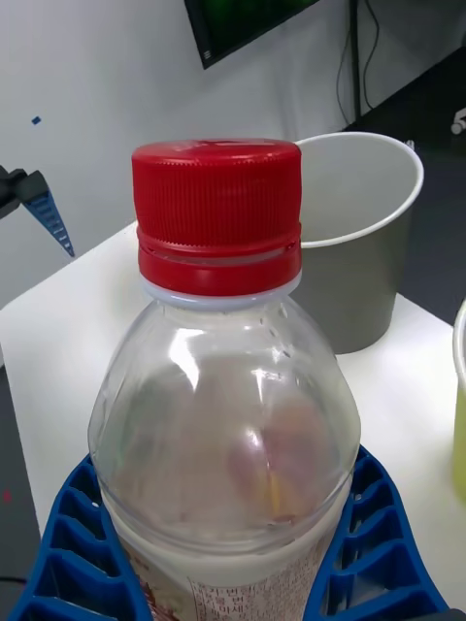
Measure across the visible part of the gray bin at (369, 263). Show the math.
Physical span ≈ 28.0 cm
Opposite edges: (356, 351), (361, 133)
Span in the image = √((361 - 356)² + (351 - 133)²) = 218 px
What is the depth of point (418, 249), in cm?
158.8
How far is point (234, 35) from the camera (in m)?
1.342
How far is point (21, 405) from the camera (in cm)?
65.2
